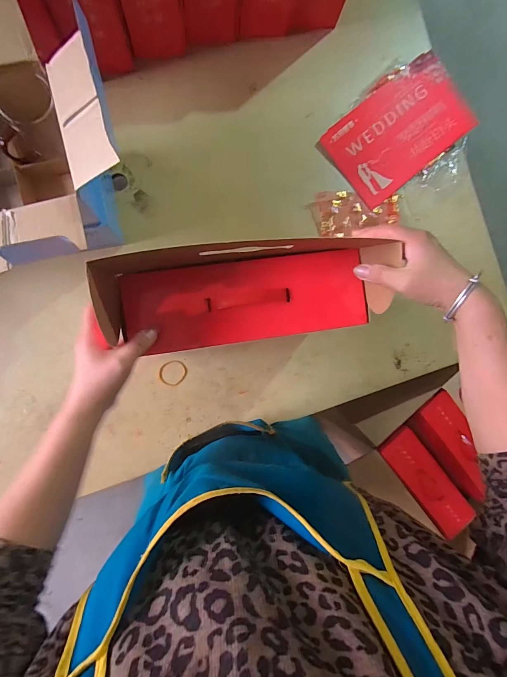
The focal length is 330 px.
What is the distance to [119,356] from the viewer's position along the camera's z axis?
14.64 inches

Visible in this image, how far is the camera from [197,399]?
2.320ft

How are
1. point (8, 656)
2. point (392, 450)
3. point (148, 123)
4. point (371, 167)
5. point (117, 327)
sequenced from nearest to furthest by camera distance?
point (8, 656)
point (117, 327)
point (148, 123)
point (371, 167)
point (392, 450)

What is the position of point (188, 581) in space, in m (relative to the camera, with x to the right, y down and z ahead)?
(-0.044, 0.164, 0.220)

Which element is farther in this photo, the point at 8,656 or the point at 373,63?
the point at 373,63

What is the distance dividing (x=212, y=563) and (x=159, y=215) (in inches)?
25.96

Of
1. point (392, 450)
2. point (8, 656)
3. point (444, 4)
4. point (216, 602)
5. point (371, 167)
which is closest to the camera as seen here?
point (216, 602)

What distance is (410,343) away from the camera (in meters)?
0.772

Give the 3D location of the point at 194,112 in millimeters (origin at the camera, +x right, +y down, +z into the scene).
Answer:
(-128, -487, 702)

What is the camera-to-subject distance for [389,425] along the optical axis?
34.25 inches

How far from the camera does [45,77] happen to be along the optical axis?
0.479 metres

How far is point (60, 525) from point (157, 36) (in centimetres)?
86.0

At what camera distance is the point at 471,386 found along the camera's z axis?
1.182ft

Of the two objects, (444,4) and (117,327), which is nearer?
(117,327)

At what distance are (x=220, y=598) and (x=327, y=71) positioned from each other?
98.4cm

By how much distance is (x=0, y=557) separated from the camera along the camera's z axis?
11.67 inches

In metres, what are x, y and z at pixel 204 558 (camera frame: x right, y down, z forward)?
(-0.035, 0.158, 0.234)

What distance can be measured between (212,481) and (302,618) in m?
0.108

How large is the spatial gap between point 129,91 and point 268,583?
84.9cm

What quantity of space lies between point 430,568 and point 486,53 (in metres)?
2.199

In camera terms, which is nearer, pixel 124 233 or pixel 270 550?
pixel 270 550

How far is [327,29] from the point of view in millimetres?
756

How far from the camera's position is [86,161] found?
0.457 metres
